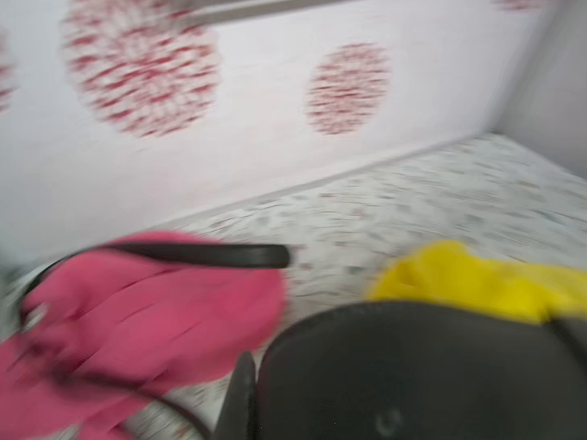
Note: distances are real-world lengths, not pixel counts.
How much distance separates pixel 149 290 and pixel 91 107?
276 millimetres

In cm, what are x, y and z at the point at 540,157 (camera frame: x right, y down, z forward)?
(53.6, -13.1, 65.1)

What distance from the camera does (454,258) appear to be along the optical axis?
0.401m

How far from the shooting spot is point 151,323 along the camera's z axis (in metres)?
0.317

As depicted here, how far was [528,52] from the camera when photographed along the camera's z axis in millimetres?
661

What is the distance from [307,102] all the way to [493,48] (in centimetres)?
45.2

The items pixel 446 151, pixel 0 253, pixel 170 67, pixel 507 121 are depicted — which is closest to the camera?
pixel 170 67

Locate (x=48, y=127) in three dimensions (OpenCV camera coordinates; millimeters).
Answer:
(-372, -132, 368)

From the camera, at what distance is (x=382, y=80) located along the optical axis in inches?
22.58

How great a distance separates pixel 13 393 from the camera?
0.916ft

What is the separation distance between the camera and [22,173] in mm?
389

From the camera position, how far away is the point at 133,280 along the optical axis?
0.375m

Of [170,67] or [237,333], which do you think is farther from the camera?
[170,67]

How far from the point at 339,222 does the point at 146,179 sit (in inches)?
14.82

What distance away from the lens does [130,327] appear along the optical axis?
314mm

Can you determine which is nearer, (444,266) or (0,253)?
(444,266)

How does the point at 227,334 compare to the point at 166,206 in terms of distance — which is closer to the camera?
the point at 227,334

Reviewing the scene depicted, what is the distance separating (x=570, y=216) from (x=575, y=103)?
268mm

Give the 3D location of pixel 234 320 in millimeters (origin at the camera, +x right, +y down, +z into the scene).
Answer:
(-79, 124, 351)

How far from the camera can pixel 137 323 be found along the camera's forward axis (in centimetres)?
31.7

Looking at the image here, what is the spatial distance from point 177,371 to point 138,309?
92mm

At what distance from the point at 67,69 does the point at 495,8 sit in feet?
2.585

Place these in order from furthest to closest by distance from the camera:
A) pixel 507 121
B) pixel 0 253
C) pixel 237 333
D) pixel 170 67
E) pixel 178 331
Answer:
pixel 507 121, pixel 0 253, pixel 170 67, pixel 237 333, pixel 178 331
